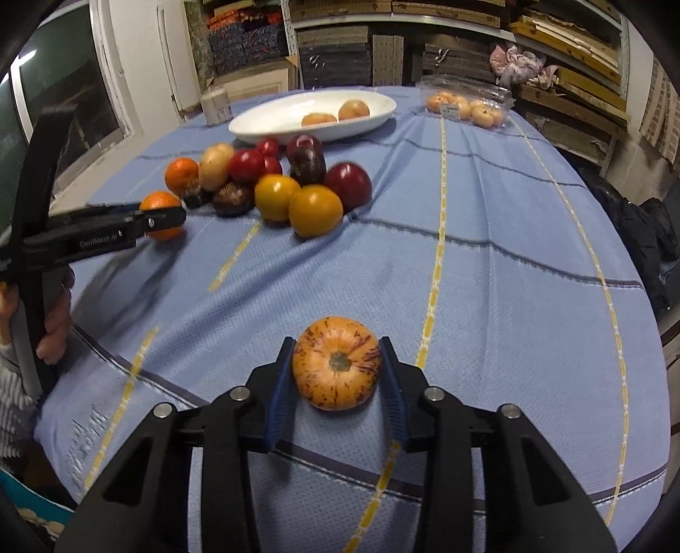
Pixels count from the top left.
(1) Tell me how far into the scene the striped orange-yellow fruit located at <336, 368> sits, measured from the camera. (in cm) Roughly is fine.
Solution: 10 centimetres
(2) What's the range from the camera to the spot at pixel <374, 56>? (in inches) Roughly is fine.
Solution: 39 inches
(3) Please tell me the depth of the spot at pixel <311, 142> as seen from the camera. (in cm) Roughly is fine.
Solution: 24 centimetres
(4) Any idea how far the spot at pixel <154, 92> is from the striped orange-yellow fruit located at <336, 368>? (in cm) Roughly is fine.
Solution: 174 centimetres
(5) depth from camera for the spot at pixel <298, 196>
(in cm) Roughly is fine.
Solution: 18 centimetres
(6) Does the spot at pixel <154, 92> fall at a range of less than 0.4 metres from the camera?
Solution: nope
